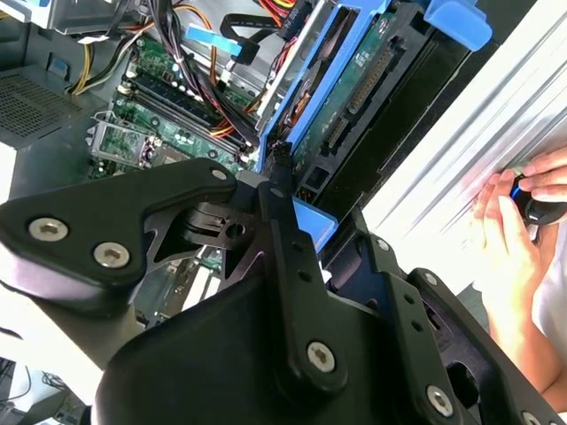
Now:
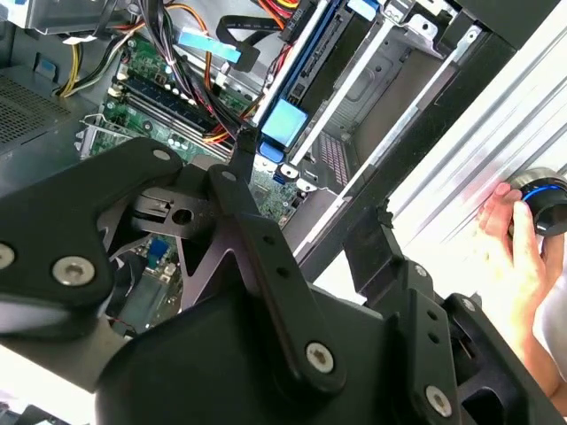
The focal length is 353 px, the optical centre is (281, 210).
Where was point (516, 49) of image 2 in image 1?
[499, 43]
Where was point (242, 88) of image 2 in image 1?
[245, 84]
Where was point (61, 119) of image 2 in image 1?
[74, 116]
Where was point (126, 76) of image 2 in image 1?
[135, 74]
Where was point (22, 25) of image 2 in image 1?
[44, 25]
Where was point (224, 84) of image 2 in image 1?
[228, 81]
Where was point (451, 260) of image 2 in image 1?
[448, 250]
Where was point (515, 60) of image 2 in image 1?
[506, 56]
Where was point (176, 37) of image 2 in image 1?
[182, 36]
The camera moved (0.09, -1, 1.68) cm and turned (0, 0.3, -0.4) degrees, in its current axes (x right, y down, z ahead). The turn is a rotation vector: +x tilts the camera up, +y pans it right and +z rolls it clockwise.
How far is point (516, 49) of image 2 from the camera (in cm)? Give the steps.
Match in image 1: (499, 43)
Lens distortion: small
With the camera's turn undone = (499, 43) rotated by (0, -0.3, 0.4) degrees = (498, 45)
Parallax in x = 498 - 516 = -18 px
Pixels from centre = 498 - 281 = 217 px
Depth = (focal length * move right - pixels from centre * move ahead) / parallax = (353 * 0.09 - 217 * 1.68) / (-18) = (31.77 - 364.56) / (-18) = -332.79 / (-18) = 18.5 cm
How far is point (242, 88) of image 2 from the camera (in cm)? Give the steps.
Match in image 1: (245, 84)
Lens distortion: small
With the camera's turn undone = (245, 84) rotated by (0, -0.3, 0.4) degrees = (244, 84)
Parallax in y = 84 - 88 = -4 px, too small to triangulate
Estimated depth: about 37.2 cm
